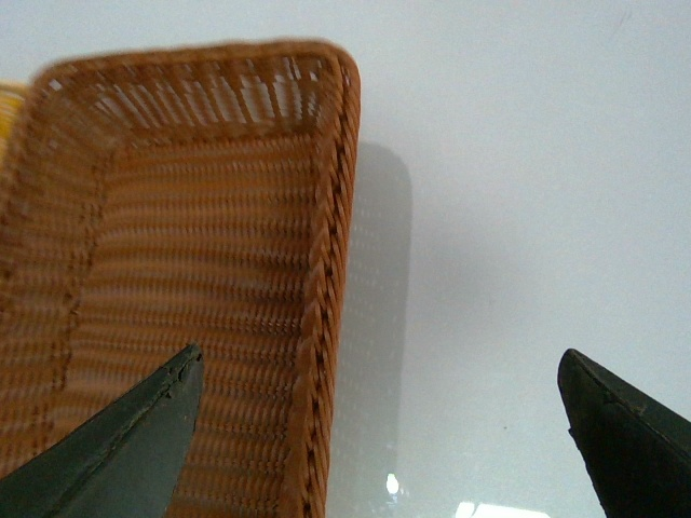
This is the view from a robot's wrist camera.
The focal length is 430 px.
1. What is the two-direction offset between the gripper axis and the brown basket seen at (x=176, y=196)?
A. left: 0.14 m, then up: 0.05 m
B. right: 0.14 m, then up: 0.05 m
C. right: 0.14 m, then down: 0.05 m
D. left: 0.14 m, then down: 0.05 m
D.
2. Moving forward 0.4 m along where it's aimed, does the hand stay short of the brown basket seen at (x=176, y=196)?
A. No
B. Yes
A.
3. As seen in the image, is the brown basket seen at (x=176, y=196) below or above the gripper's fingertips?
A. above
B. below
A.
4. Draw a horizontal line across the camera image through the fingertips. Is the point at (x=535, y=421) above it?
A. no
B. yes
A.
